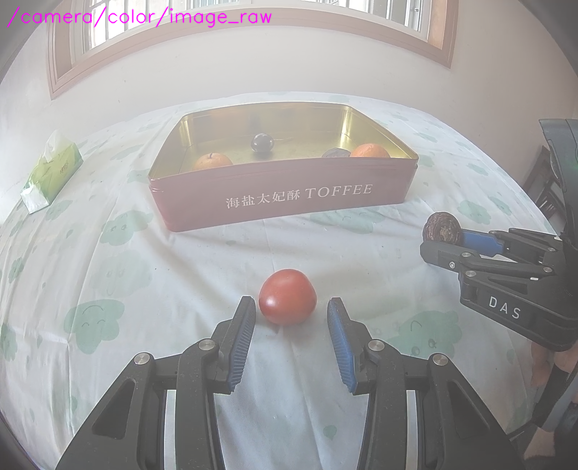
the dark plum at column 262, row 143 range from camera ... 241 millimeters
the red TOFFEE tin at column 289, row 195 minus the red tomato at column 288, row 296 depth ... 59 millimeters
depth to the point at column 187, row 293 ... 132 millimeters
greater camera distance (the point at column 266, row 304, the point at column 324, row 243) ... the point at column 324, row 243
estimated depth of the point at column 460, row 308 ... 129 millimeters
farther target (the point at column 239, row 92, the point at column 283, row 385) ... the point at column 239, row 92
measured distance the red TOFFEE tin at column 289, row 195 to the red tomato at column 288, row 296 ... 87 millimeters
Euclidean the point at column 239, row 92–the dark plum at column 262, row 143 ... 491 millimeters
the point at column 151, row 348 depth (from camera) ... 106 millimeters
